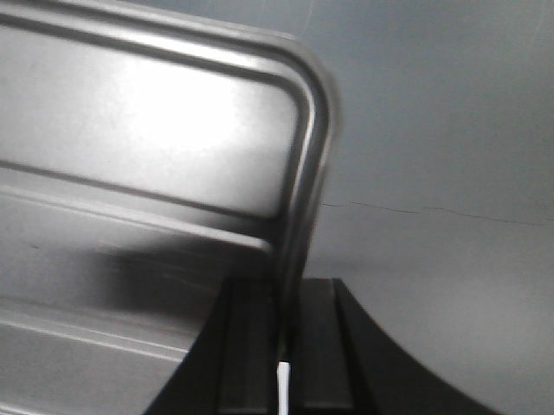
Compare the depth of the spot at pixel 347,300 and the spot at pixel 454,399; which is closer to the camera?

the spot at pixel 454,399

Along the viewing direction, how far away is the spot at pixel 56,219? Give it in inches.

4.8in

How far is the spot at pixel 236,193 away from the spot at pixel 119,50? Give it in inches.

1.9in

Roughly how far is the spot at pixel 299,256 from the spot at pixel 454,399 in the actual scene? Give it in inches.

2.1in

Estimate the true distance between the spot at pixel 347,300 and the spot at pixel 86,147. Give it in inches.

3.2in

